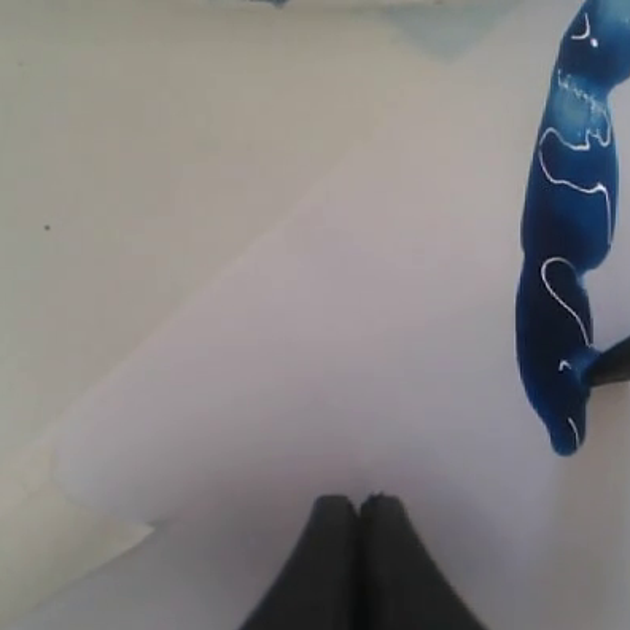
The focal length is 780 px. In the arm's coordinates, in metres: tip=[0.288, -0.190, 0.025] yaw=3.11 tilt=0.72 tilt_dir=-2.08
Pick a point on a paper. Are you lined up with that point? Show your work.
Paper: at (381, 318)
Spot straight below the gripper: (323, 555)
Error right in the picture ≈ 0.012 m
Error up in the picture ≈ 0.044 m
Picture right, in the arm's axes = (cos(yaw), sin(yaw)) = (cos(3.11), sin(3.11)) = (-1.000, 0.032)
Picture up, in the arm's axes = (-sin(yaw), cos(yaw)) = (-0.032, -1.000)
Move = error right × picture right + error up × picture up = 0.012 × (-1.000, 0.032) + 0.044 × (-0.032, -1.000) = (-0.013, -0.044) m
Target = tip + move = (0.288, -0.190) + (-0.013, -0.044) = (0.275, -0.234) m
Distance to move = √((-0.013)² + (-0.044)²) = 0.046 m
Lined up (within 0.02 m)? 0.046 ≥ 0.02, so no
